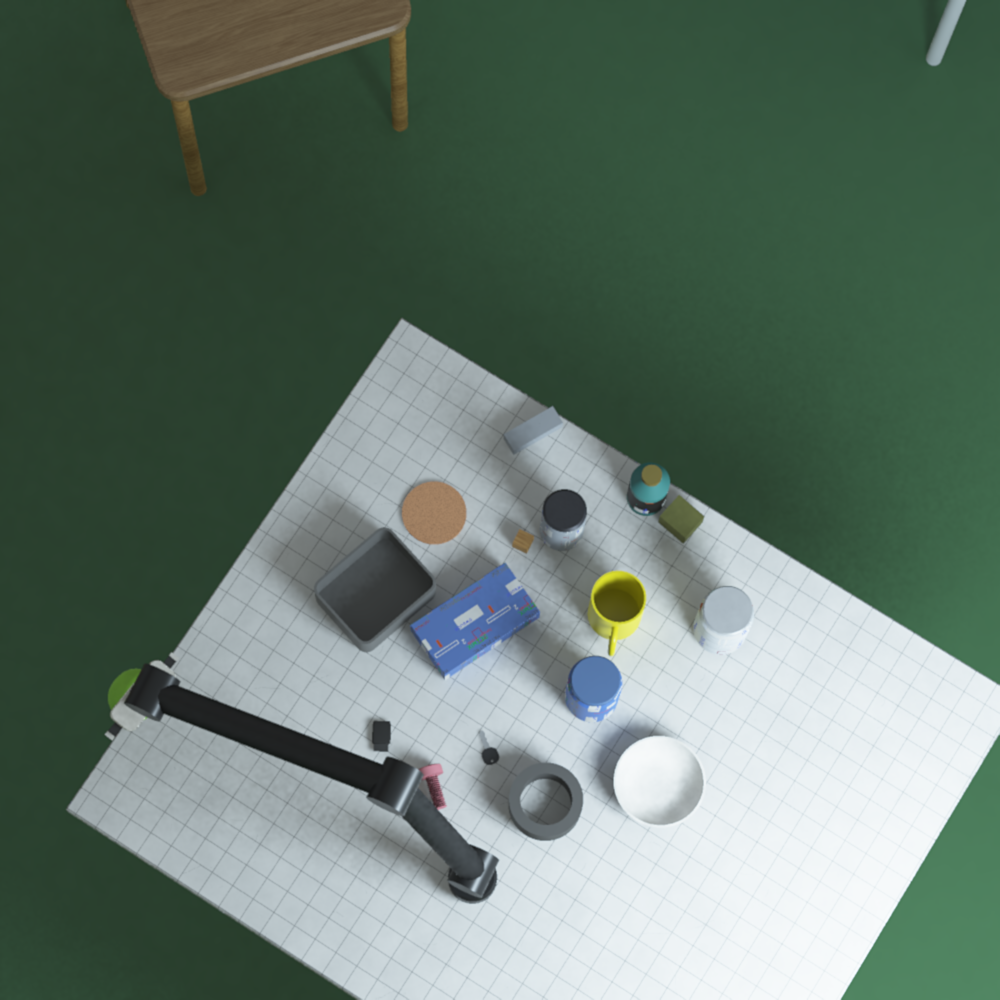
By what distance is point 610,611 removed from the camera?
4377 millimetres

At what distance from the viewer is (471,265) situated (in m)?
5.18

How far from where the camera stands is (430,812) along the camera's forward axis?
3873 millimetres

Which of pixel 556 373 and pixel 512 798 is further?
pixel 556 373

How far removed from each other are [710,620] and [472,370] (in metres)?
0.56

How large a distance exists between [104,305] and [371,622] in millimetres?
1071

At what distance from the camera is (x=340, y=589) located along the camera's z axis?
14.363 feet

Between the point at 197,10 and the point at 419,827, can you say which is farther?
the point at 197,10

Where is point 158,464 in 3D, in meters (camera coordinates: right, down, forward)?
(-0.594, -0.062, 5.076)

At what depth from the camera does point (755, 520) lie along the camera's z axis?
507.3cm

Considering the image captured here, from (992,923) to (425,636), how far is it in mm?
1211

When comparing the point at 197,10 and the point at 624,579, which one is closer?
the point at 624,579

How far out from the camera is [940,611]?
16.527ft

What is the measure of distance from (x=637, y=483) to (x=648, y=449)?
0.78 m

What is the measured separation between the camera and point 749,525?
5070 millimetres

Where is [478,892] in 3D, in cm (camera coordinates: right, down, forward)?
(-3.1, 55.8, 415.0)

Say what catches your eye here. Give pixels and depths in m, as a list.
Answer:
- bowl (659, 781): 4.311 m
- can (563, 519): 4.290 m

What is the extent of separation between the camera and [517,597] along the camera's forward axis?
434.3cm
